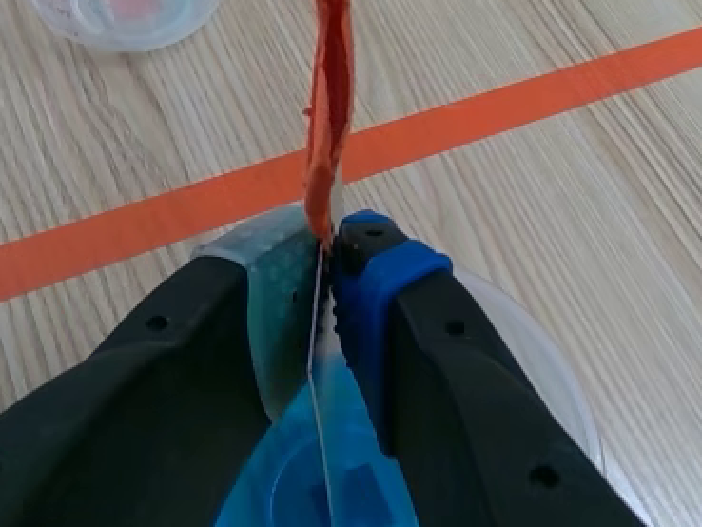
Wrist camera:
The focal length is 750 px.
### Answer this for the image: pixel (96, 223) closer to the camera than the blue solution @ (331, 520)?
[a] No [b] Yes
a

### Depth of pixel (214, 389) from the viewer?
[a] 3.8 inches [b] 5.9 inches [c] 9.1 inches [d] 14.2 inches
a

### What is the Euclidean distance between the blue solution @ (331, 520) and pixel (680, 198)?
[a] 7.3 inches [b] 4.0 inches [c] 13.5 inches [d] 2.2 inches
a

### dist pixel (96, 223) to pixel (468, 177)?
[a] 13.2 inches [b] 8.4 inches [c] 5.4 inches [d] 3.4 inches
c

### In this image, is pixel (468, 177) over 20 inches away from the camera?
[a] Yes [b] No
b

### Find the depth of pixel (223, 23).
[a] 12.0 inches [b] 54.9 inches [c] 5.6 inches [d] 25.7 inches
a

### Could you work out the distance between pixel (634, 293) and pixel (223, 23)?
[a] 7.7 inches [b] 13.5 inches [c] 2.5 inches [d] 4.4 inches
a

